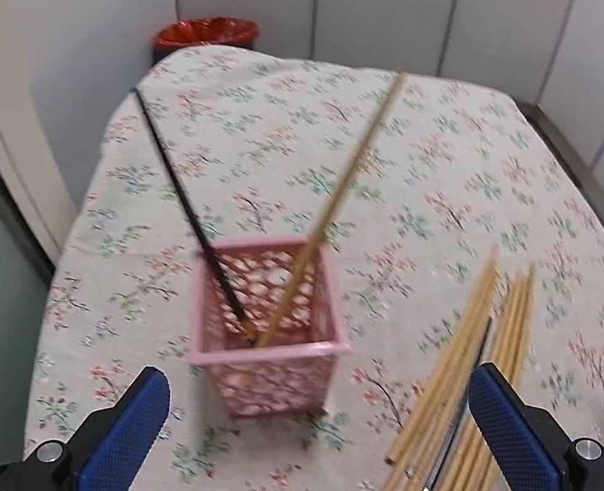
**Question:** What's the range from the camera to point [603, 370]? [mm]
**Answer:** 255 millimeters.

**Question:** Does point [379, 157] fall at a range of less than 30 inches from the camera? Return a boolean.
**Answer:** True

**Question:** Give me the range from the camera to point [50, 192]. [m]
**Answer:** 0.318 meters.

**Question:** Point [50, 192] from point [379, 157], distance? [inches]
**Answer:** 14.3 inches.

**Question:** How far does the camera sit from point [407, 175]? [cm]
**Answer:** 41.9 centimeters.

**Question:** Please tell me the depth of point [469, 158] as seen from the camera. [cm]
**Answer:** 44.6 centimeters.

